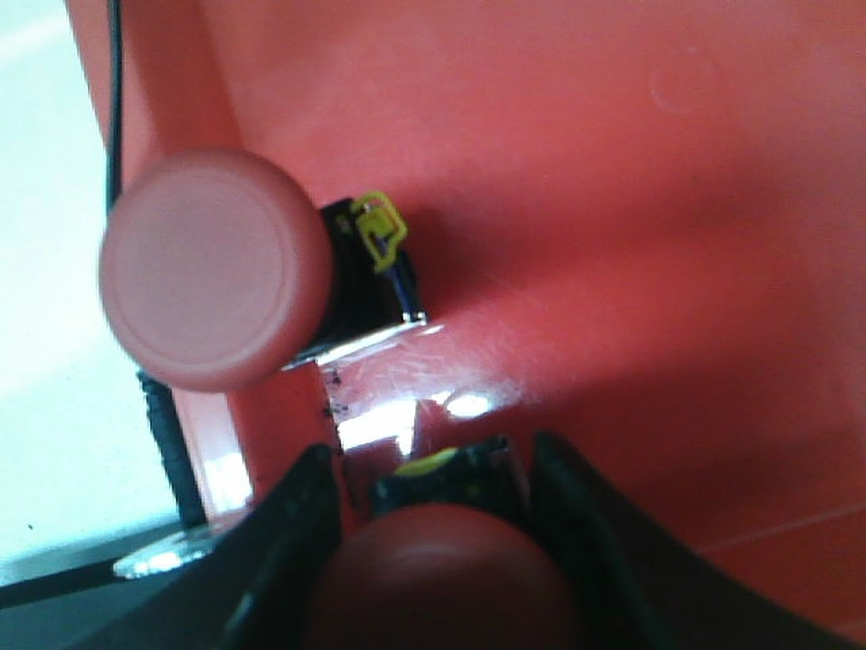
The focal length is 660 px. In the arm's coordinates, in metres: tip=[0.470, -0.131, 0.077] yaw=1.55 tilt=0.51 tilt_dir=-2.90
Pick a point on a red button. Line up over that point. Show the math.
Red button: pixel (441, 582)
Where the gripper would land: (445, 492)
Gap right in the image ≈ 0.002 m
Gap up in the image ≈ -0.008 m
Image right, in the arm's axes = (cos(yaw), sin(yaw)) = (cos(1.55), sin(1.55)) = (0.021, 1.000)
Image up, in the arm's axes = (-sin(yaw), cos(yaw)) = (-1.000, 0.021)
Move = gap right × image right + gap up × image up = 0.002 × (0.021, 1.000) + (-0.008) × (-1.000, 0.021) = (0.008, 0.002) m
Goal = tip + move = (0.470, -0.131) + (0.008, 0.002) = (0.478, -0.129) m
Length of the move = √(0.008² + 0.002²) = 0.008 m
Lined up already (within 0.02 m)? 0.008 < 0.02, so yes
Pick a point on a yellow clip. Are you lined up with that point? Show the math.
Yellow clip: pixel (378, 230)
Where the gripper would land: (445, 492)
Gap right in the image ≈ -0.015 m
Gap up in the image ≈ 0.051 m
Image right, in the arm's axes = (cos(yaw), sin(yaw)) = (cos(1.55), sin(1.55)) = (0.021, 1.000)
Image up, in the arm's axes = (-sin(yaw), cos(yaw)) = (-1.000, 0.021)
Move = gap right × image right + gap up × image up = -0.015 × (0.021, 1.000) + 0.051 × (-1.000, 0.021) = (-0.051, -0.014) m
Goal = tip + move = (0.470, -0.131) + (-0.051, -0.014) = (0.419, -0.145) m
Length of the move = √((-0.051)² + (-0.014)²) = 0.053 m
Lined up (within 0.02 m)? 0.053 ≥ 0.02, so no
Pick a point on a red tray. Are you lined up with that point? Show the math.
Red tray: pixel (648, 203)
Where the gripper would land: (445, 492)
Gap right in the image ≈ 0.046 m
Gap up in the image ≈ 0.064 m
Image right, in the arm's axes = (cos(yaw), sin(yaw)) = (cos(1.55), sin(1.55)) = (0.021, 1.000)
Image up, in the arm's axes = (-sin(yaw), cos(yaw)) = (-1.000, 0.021)
Move = gap right × image right + gap up × image up = 0.046 × (0.021, 1.000) + 0.064 × (-1.000, 0.021) = (-0.063, 0.047) m
Goal = tip + move = (0.470, -0.131) + (-0.063, 0.047) = (0.407, -0.084) m
Length of the move = √((-0.063)² + 0.047²) = 0.079 m
Lined up (within 0.02 m)? 0.079 ≥ 0.02, so no
